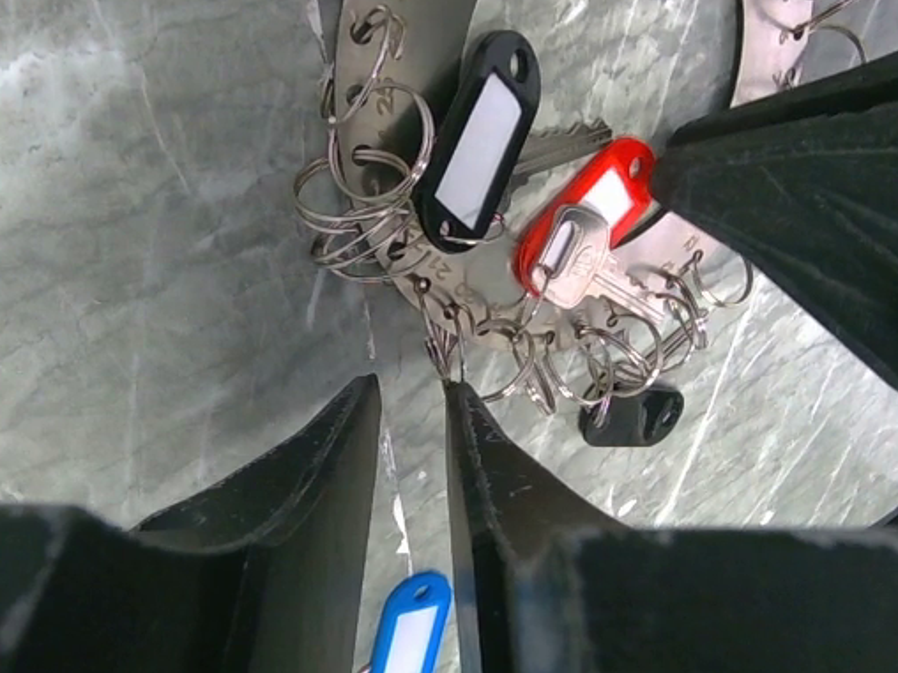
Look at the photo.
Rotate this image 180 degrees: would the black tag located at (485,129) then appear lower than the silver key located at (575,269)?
Yes
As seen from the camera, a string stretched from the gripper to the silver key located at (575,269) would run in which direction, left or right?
Right
